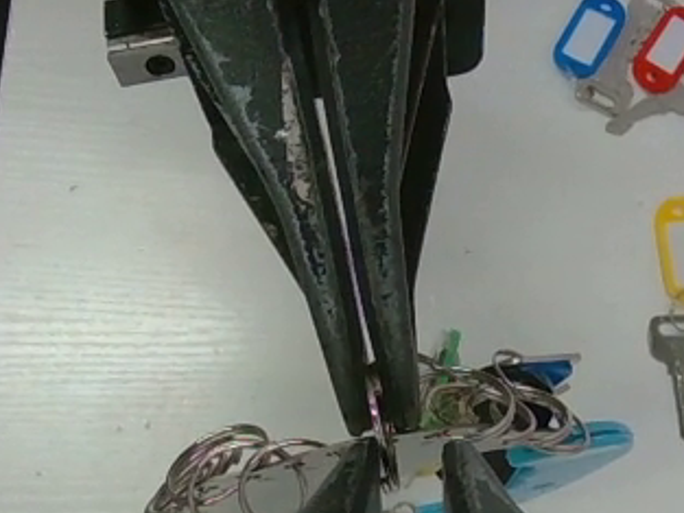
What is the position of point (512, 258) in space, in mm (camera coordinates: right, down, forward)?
(71, 1, 350)

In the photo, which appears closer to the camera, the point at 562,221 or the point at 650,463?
the point at 650,463

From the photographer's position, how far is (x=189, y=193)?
13.91 inches

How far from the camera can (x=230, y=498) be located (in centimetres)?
15.8

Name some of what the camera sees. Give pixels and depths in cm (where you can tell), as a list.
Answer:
- keys [626,86]: 38.3 cm
- keyring [490,413]

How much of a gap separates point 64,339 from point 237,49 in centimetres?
22.8

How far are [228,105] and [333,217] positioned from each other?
2.3 centimetres

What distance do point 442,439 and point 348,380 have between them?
29 mm

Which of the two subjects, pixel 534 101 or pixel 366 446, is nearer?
pixel 366 446

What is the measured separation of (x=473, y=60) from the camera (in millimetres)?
185

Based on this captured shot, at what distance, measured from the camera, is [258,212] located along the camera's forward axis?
0.182m

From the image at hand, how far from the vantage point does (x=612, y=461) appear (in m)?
0.320

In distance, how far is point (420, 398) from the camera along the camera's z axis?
143 mm

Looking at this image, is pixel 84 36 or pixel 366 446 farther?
pixel 84 36

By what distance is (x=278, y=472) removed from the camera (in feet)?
0.511

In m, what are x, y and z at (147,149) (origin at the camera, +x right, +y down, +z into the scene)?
(-0.077, -0.042, 0.359)

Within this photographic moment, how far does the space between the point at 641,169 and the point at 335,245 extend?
27.0 cm

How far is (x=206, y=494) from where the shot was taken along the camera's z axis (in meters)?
0.161
